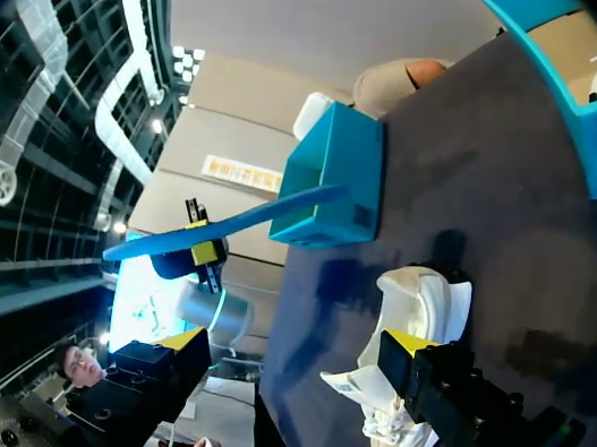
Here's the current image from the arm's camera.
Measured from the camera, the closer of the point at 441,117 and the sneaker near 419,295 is the sneaker near 419,295.
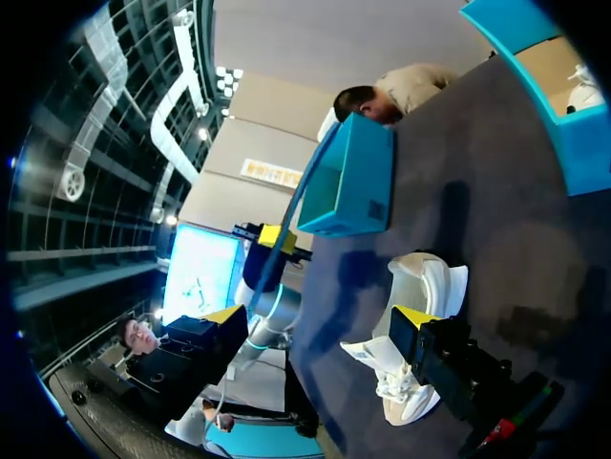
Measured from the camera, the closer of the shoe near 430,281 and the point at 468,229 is the shoe near 430,281.
